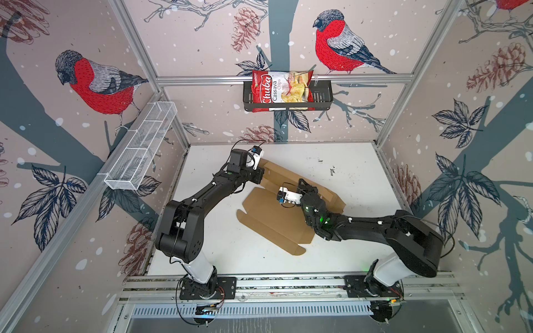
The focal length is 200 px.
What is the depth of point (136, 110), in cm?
85.3
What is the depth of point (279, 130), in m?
1.212
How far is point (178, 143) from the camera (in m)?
1.209
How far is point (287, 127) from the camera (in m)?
1.202
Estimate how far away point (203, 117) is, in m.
1.133
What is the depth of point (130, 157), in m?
0.747
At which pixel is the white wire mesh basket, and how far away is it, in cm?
(130, 171), 71.0 cm
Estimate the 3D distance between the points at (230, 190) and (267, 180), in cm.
41.4
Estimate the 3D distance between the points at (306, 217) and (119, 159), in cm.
67.3
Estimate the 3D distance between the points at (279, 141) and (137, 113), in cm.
74.9
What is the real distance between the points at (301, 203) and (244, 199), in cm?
34.3
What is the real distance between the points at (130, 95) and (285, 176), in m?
0.710
